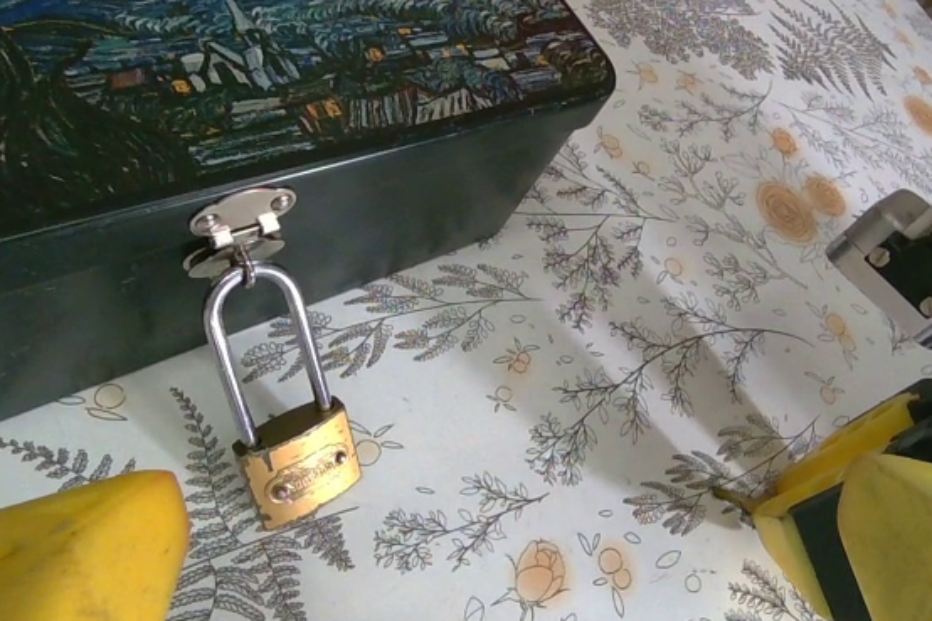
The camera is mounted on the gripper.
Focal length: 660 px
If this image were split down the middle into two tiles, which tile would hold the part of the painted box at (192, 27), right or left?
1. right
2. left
2
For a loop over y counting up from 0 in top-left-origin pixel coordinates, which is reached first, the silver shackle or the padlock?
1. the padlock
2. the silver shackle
2
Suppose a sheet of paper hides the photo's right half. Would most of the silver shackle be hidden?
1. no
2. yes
1
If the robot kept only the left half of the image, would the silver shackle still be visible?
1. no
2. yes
2
